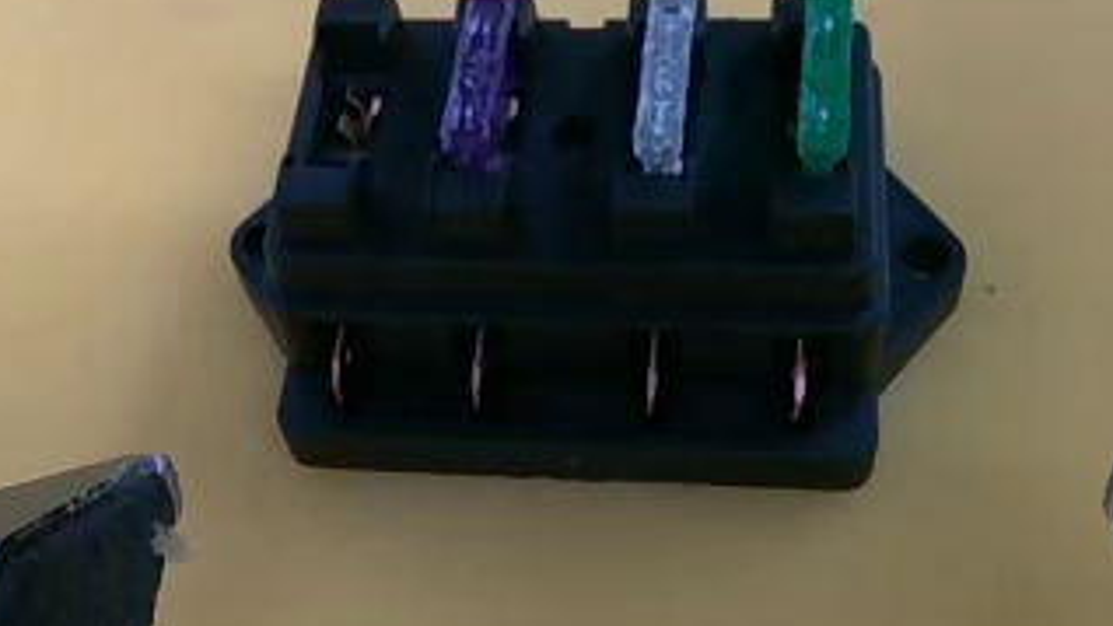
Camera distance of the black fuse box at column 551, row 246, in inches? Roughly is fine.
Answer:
About 5 in.
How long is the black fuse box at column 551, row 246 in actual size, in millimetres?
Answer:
About 81 mm.
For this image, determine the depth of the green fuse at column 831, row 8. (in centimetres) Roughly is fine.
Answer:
About 13 cm.
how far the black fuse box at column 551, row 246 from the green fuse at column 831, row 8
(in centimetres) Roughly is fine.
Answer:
About 4 cm.
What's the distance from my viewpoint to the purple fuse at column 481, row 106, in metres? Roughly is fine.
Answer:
About 0.13 m.
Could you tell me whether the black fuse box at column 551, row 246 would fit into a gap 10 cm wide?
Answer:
Yep.
